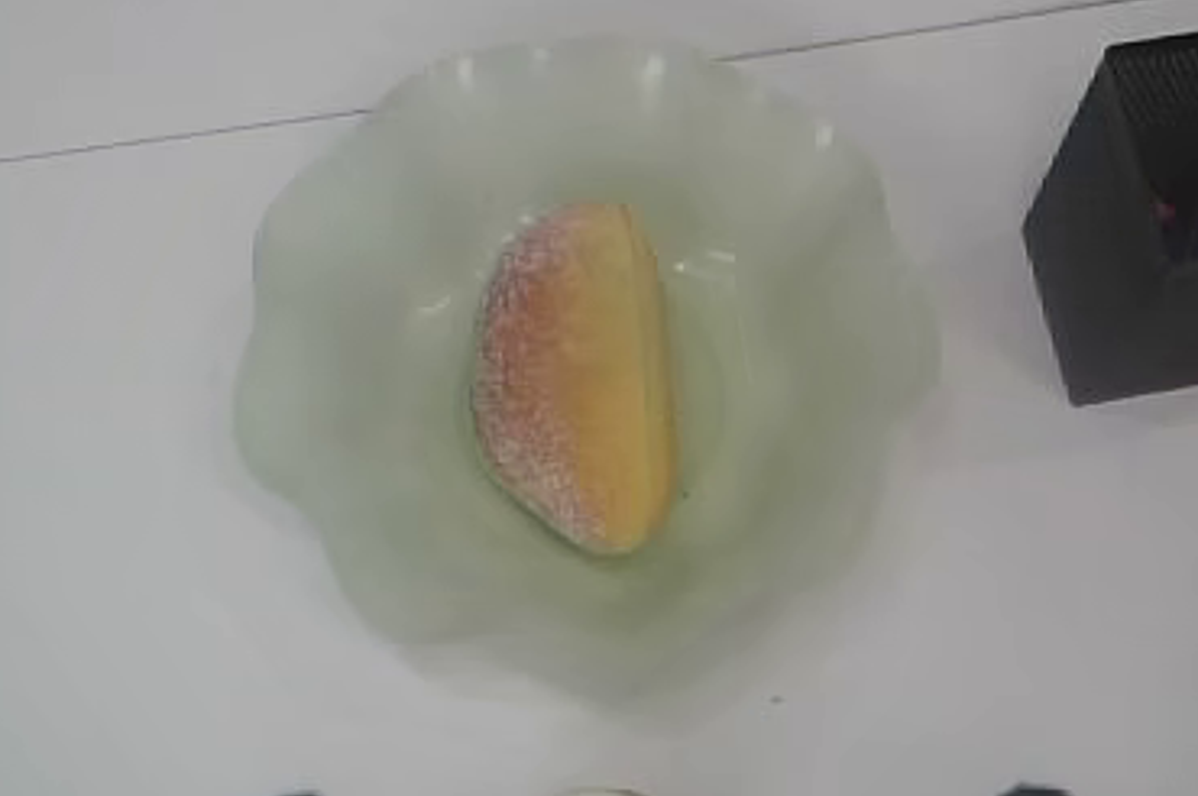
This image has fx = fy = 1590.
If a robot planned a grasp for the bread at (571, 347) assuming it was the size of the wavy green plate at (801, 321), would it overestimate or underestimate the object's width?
overestimate
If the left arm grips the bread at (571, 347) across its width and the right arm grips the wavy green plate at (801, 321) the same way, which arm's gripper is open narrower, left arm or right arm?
left arm
